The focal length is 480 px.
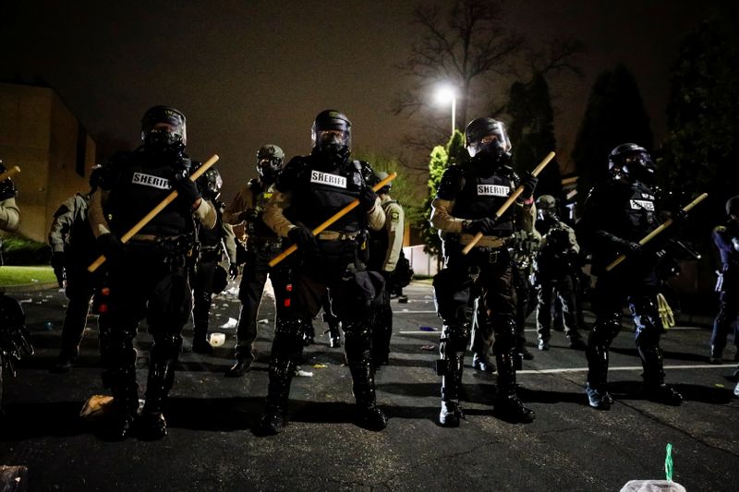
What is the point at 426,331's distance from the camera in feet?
28.3

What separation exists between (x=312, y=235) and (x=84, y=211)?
298cm

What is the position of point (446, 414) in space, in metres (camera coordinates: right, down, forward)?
(0.59, 1.30, 3.71)

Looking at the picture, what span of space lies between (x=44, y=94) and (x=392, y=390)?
42.4 meters

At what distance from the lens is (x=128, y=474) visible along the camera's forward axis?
2.73 meters

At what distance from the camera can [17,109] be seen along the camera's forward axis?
35.9 m

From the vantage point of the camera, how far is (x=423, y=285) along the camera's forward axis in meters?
23.0

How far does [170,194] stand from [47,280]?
1523 cm

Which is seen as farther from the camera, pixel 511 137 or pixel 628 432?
pixel 511 137

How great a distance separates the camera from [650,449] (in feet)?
10.8

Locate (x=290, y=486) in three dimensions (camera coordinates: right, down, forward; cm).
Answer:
(-44, 132, 265)

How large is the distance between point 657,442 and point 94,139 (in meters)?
63.6

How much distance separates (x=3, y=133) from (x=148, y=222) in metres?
41.7

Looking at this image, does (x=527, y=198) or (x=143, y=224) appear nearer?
(x=143, y=224)

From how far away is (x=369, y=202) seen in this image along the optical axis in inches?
147

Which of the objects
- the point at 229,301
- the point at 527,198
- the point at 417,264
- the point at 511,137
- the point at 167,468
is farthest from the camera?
the point at 417,264

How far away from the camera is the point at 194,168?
3707mm

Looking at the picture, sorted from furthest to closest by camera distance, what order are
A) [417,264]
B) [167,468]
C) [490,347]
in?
[417,264] > [490,347] > [167,468]

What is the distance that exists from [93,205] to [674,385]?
19.0 ft

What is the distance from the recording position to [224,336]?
6949 millimetres

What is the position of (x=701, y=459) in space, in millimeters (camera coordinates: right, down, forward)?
(2162, 1389, 3133)

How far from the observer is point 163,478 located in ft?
8.87

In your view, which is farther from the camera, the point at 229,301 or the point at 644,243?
the point at 229,301
